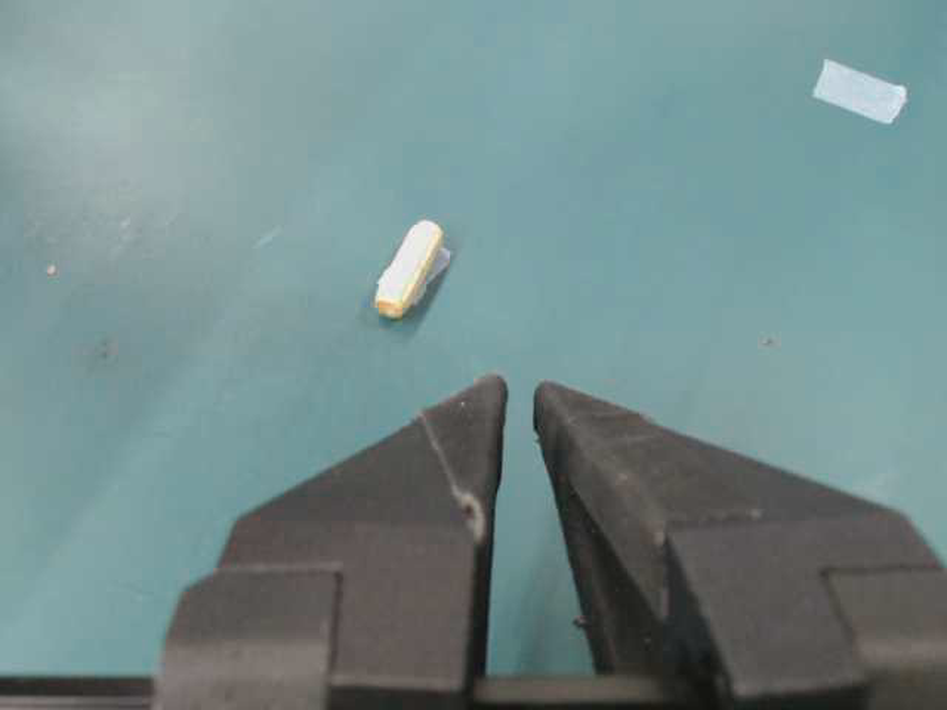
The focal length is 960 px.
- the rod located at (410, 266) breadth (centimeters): 1.2
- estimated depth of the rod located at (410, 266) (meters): 0.246
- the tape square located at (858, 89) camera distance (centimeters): 32.7
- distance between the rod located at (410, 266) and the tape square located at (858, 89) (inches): 7.2
